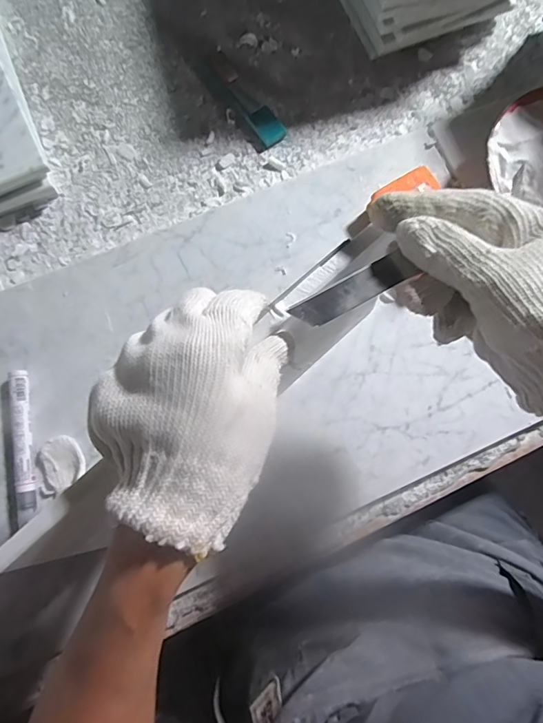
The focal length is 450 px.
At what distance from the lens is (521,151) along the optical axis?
0.395 meters

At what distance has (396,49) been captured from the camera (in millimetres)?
470

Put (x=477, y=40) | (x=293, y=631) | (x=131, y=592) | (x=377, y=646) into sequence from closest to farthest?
(x=131, y=592)
(x=377, y=646)
(x=293, y=631)
(x=477, y=40)

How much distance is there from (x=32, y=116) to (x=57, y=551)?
42.5 centimetres

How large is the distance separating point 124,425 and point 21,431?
22.2 cm

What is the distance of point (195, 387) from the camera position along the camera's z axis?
20.0 centimetres

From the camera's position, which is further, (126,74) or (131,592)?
(126,74)

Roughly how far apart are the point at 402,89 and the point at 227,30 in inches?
7.71

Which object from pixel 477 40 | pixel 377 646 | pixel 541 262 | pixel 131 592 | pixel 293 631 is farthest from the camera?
pixel 477 40

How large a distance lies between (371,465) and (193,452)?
0.234 meters

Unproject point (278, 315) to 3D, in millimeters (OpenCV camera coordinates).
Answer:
(4, -27, 261)

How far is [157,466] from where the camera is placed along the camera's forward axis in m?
0.203

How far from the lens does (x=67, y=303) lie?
0.411m

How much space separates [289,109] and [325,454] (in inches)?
13.81

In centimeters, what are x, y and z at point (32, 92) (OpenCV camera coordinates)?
(-24.5, -27.5, 46.4)

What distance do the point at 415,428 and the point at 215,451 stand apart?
0.832ft

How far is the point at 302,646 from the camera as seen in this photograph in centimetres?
35.1

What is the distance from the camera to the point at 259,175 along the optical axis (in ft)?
1.484

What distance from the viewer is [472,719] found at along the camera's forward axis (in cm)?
21.7

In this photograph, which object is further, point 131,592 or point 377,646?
point 377,646

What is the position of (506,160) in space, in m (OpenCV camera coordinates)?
(0.204, -0.175, 0.396)

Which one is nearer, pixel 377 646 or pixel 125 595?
pixel 125 595

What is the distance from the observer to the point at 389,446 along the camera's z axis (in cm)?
39.8
